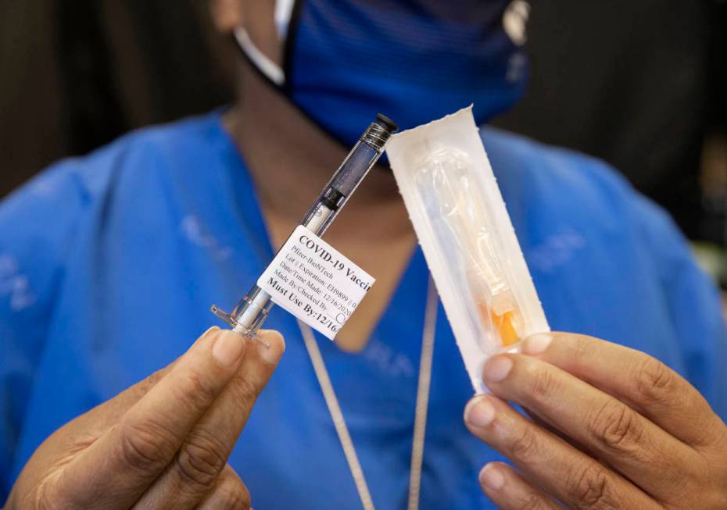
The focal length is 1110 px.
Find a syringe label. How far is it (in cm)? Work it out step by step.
Location: (315, 283)
Edges: (277, 253), (352, 311)
Apparent size = sqrt((352 - 277)^2 + (311 - 253)^2) = 95 px
True size ≈ 3.6 cm
Depth = focal length * true size / apparent size = 1110 * 3.6 / 95 = 42.1 cm
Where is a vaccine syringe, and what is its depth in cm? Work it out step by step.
Location: (316, 219)
Edges: (235, 329), (390, 120)
Apparent size = sqrt((390 - 235)^2 + (329 - 120)^2) = 260 px
True size ≈ 10.0 cm
Depth = focal length * true size / apparent size = 1110 * 10.0 / 260 = 42.7 cm
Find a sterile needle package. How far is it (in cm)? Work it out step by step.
Location: (466, 237)
Edges: (428, 125), (485, 390)
Apparent size = sqrt((485 - 428)^2 + (390 - 125)^2) = 271 px
True size ≈ 11.2 cm
Depth = focal length * true size / apparent size = 1110 * 11.2 / 271 = 45.9 cm
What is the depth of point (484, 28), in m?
0.57
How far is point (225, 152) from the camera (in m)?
0.65
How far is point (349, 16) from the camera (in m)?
0.56
